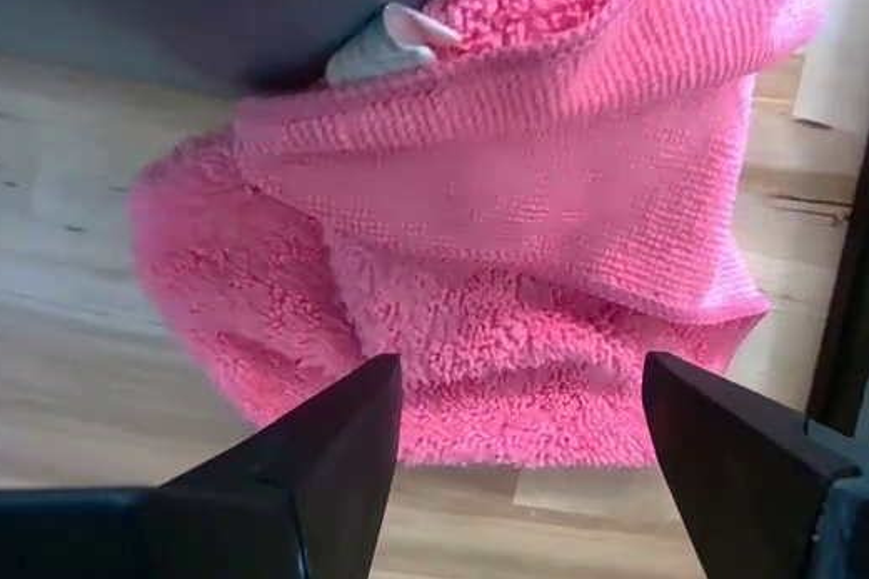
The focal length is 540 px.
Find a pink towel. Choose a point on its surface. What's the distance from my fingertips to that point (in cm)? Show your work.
Where the fingertips would meet: pixel (531, 375), depth ~ 10.9 cm
Pink towel: pixel (486, 232), depth ~ 12.8 cm
Ahead = object depth - fingertip depth = 12.8 - 10.9 = 1.9 cm
Right of the fingertips ~ -0.9 cm
Down from the fingertips ~ -3.0 cm
Distance = sqrt(ahead**2 + right**2 + down**2) = sqrt(1.9**2 + (-0.9)**2 + (-3.0)**2) = 3.7 cm
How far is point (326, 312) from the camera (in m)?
0.143
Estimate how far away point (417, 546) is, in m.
0.164
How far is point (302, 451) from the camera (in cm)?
6.6
